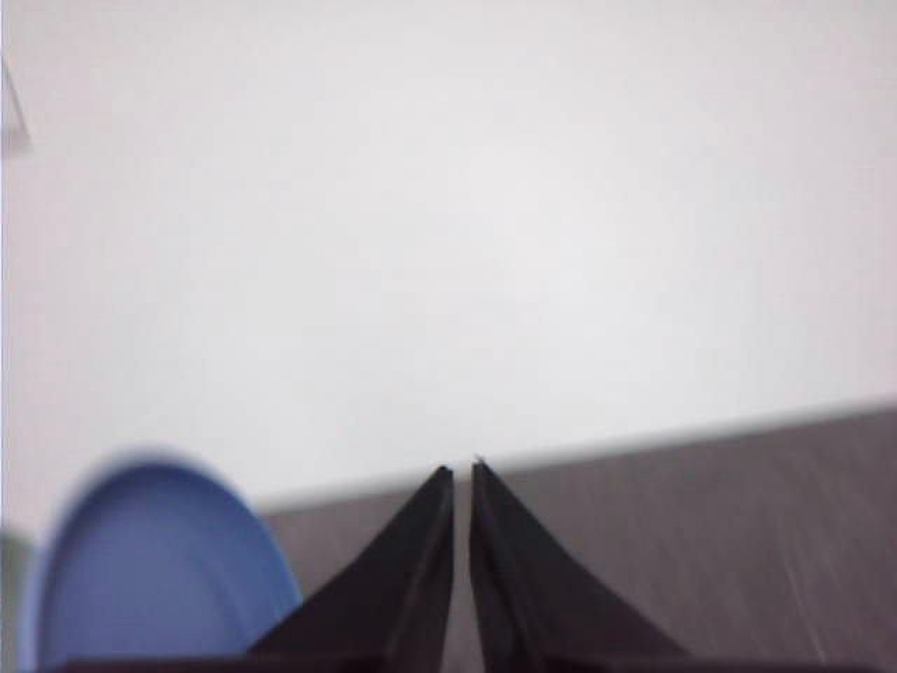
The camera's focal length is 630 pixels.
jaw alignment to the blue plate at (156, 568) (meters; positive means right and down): -0.165, 0.171
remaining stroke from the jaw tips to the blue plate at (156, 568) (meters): 0.172
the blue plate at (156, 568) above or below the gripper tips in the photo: below
